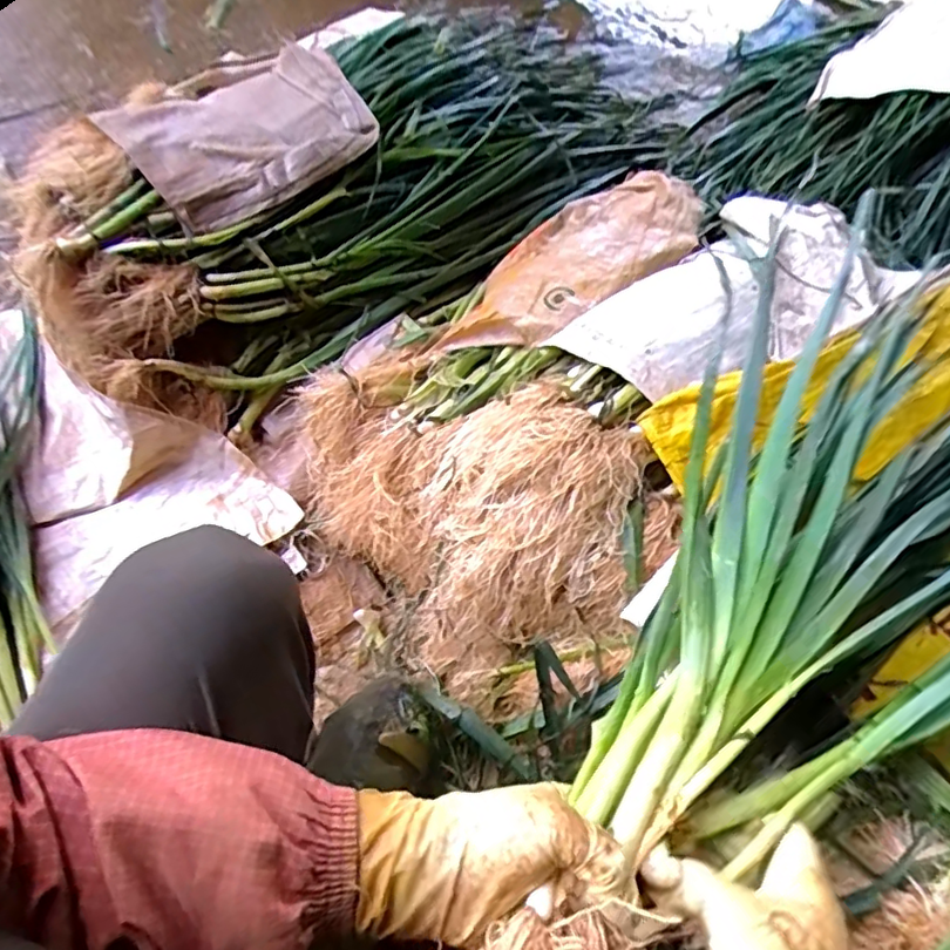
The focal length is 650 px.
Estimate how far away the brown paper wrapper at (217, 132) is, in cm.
79.2
